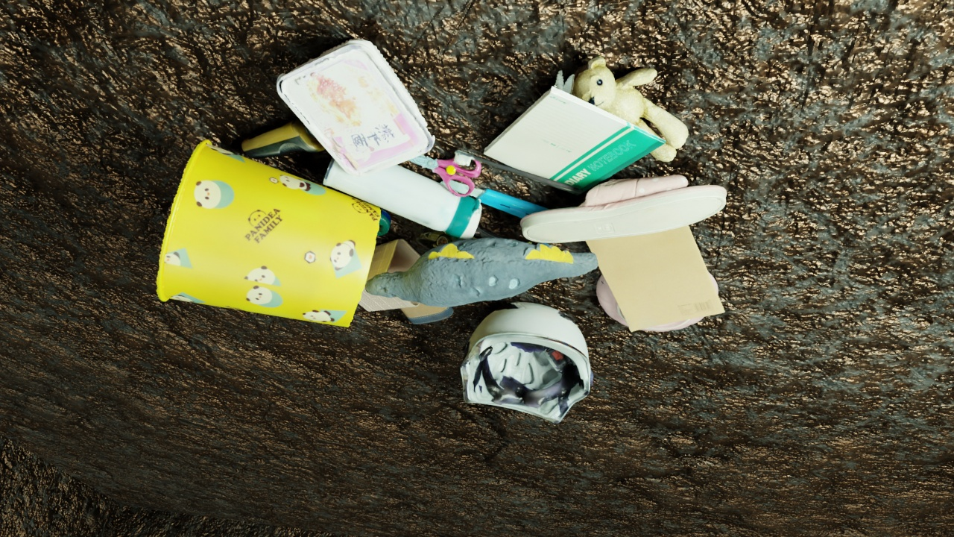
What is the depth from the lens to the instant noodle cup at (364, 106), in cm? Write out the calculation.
Opposite edges: (318, 57), (395, 165)
Physical size across the view ≈ 16.5 cm
Size in pixels = √((395 - 318)² + (165 - 57)²) = 133 px
Focal length ≈ 680 px
Depth = focal length × physical size / size in pixels = 680 × 16.5 / 133 = 84.4 cm
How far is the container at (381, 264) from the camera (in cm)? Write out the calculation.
Opposite edges: (390, 241), (390, 310)
Physical size across the view ≈ 11.5 cm
Size in pixels = 310 - 241 = 69 px
Depth = focal length × physical size / size in pixels = 680 × 11.5 / 69 = 113.3 cm
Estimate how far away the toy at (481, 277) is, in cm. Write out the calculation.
Opposite edges: (365, 288), (595, 255)
Physical size across the view ≈ 33.6 cm
Size in pixels = √((595 - 365)² + (288 - 255)²) = 232 px
Depth = focal length × physical size / size in pixels = 680 × 33.6 / 232 = 98.5 cm
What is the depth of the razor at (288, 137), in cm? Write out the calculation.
Opposite edges: (241, 146), (316, 139)
Physical size across the view ≈ 10.3 cm
Size in pixels = √((316 - 241)² + (146 - 139)²) = 75 px
Depth = focal length × physical size / size in pixels = 680 × 10.3 / 75 = 93.4 cm
